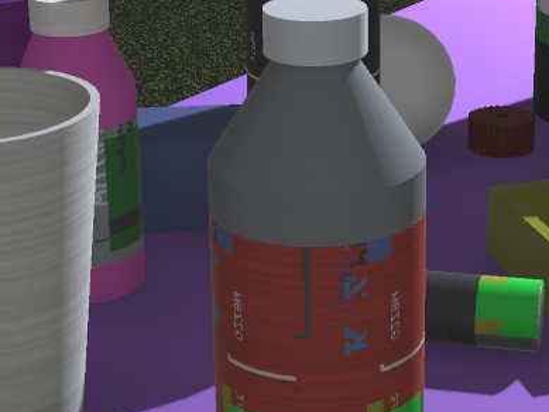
Camera-to-battery at [483, 311] range? Give it in cm. -> It's roughly 58.1 centimetres from the lens.
Is the gear at [501, 131] nearer than 47 centimetres to the camera or not? -> No.
Of the spot at [202, 140] and the spot at [305, 239], which has the smaller depth? -> That would be the spot at [305, 239].
Tell me if the spot at [13, 261] is nearer to the camera than 20 centimetres. -> No.
distance from camera to the spot at [21, 20]? Give it in cm. -> It's roughly 64.8 centimetres from the lens.
Give the depth of the spot at [390, 383] relative to the camera. Give it in cm. -> Roughly 48.2 centimetres from the viewpoint.
